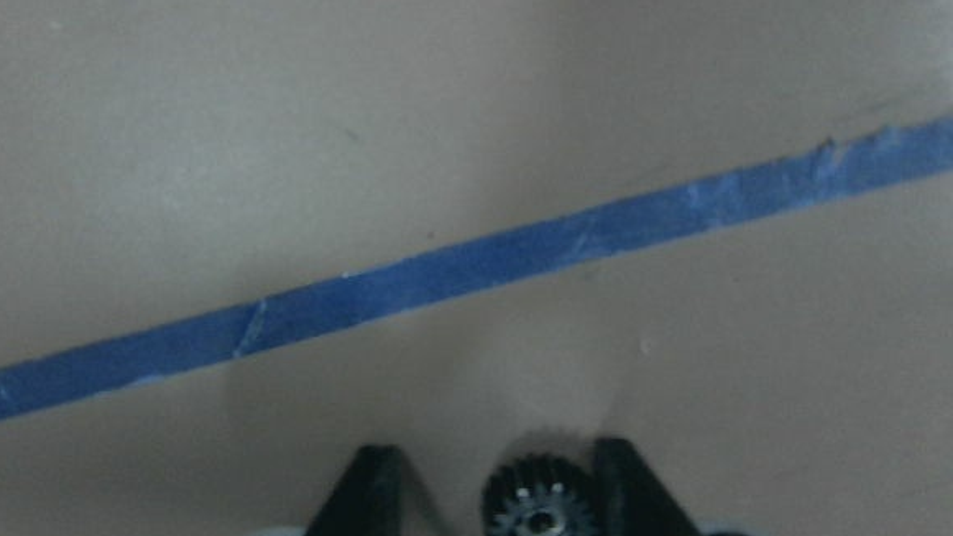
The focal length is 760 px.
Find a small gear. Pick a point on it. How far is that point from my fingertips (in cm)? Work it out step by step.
Where the fingertips would meet: pixel (490, 481), depth ≈ 16.0 cm
Small gear: pixel (538, 518), depth ≈ 14.9 cm
Forward = object depth - fingertip depth = 14.9 - 16.0 = -1.1 cm
Right of the fingertips ≈ 0.9 cm
Down from the fingertips ≈ 0.3 cm
Straight-line distance = √(forward² + right² + down²) = √((-1.1)² + 0.9² + 0.3²) = 1.5 cm
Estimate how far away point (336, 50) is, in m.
0.127
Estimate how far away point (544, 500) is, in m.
0.145
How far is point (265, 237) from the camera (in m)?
0.135
